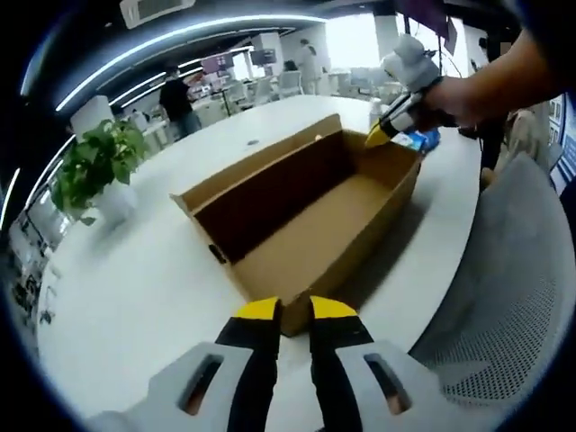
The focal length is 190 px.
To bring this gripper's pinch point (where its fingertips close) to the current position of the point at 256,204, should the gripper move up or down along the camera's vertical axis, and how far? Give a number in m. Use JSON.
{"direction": "up", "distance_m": 0.064}

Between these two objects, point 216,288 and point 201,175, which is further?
point 201,175

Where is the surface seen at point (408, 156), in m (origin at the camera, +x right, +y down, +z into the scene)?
(0.174, -0.090, 0.246)

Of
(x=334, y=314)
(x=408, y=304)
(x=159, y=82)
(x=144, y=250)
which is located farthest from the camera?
(x=159, y=82)

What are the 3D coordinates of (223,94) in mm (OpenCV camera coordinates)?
(-1316, -2218, 2805)

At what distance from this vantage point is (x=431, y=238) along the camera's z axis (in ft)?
0.739

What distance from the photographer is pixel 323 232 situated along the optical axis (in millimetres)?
266

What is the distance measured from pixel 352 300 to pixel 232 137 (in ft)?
2.223

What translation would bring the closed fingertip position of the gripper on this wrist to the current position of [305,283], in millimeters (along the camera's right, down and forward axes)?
(15, 32, 90)

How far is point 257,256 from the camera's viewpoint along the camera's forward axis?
25.4 centimetres

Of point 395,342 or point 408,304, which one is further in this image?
point 408,304

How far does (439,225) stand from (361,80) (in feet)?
15.572

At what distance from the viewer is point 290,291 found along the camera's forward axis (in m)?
0.210

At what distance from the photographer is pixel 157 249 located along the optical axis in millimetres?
292

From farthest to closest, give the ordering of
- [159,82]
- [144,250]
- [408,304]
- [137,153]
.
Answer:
[159,82] → [137,153] → [144,250] → [408,304]

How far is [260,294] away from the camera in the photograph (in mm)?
212

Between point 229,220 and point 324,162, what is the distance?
0.184 m

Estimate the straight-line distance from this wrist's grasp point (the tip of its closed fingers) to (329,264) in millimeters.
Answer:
34

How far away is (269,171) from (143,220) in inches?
15.07

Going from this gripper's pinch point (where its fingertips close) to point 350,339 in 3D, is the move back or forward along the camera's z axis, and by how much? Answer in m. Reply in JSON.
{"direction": "back", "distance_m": 0.061}

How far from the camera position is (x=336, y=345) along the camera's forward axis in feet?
0.198

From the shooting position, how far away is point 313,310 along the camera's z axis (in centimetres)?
9.1

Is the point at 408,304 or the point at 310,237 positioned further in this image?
the point at 310,237

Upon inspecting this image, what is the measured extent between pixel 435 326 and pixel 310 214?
9.50 inches

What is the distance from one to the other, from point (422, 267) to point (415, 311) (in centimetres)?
6.1

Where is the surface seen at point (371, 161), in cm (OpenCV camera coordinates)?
(13.5, -9.4, 31.0)

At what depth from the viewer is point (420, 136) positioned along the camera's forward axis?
0.386 metres
